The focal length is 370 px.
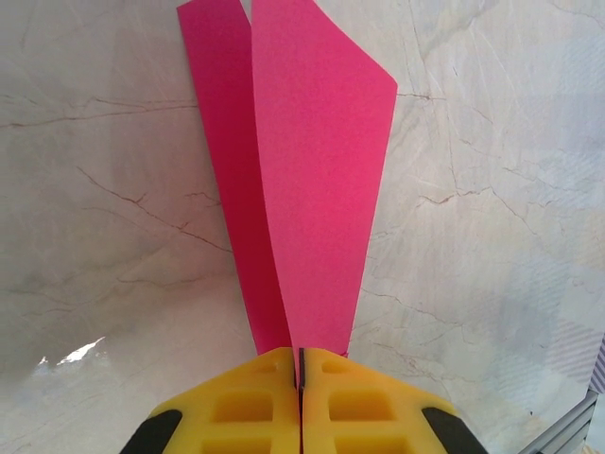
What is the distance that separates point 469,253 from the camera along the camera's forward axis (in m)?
0.218

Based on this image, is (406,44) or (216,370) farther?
(406,44)

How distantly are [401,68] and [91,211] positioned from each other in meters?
0.126

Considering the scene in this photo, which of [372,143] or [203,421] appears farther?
[372,143]

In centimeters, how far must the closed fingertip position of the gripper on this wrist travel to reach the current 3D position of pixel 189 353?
4.5

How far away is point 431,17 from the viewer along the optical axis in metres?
0.155

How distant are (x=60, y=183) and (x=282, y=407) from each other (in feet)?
0.238

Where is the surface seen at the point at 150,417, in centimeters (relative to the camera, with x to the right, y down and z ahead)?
(-2.4, 3.2, 6.1)

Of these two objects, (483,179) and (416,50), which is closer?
(416,50)

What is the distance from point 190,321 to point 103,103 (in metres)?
0.067

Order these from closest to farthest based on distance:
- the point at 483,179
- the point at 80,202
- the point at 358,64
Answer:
the point at 80,202
the point at 358,64
the point at 483,179

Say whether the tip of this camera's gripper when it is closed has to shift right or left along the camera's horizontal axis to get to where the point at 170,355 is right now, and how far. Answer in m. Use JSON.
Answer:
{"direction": "left", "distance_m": 0.040}

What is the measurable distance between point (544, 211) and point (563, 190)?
0.033 meters

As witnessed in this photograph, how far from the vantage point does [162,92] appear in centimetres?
9.8

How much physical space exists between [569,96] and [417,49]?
17.7 centimetres

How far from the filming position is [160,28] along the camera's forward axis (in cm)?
9.4

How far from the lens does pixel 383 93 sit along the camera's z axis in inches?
5.77

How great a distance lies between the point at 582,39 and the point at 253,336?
0.961 ft

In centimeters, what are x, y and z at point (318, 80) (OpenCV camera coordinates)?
(0.7, -5.0, 12.6)

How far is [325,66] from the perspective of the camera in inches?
5.00

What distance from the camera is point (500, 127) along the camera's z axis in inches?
8.22

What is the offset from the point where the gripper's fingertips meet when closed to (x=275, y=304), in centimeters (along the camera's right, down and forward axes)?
(-0.8, -0.8, 4.0)

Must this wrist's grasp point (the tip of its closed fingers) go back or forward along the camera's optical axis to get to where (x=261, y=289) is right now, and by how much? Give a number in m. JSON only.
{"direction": "forward", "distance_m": 0.036}

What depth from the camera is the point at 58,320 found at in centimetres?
9.4

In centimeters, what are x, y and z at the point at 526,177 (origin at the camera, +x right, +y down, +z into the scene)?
(15.1, -3.4, 24.2)

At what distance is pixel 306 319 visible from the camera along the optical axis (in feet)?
0.467

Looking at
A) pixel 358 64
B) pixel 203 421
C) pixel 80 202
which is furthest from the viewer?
pixel 358 64
